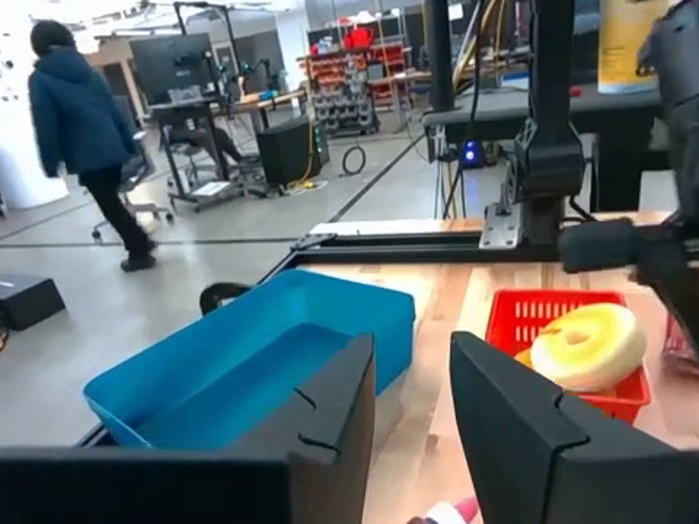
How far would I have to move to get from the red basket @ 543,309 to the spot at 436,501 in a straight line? 8.2in
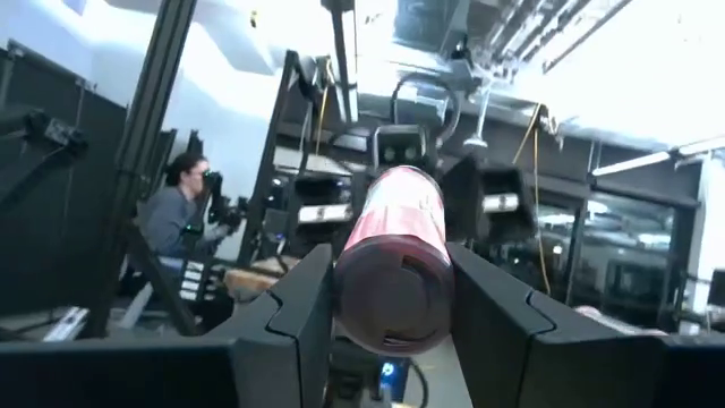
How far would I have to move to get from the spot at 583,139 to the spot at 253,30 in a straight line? 153.0in
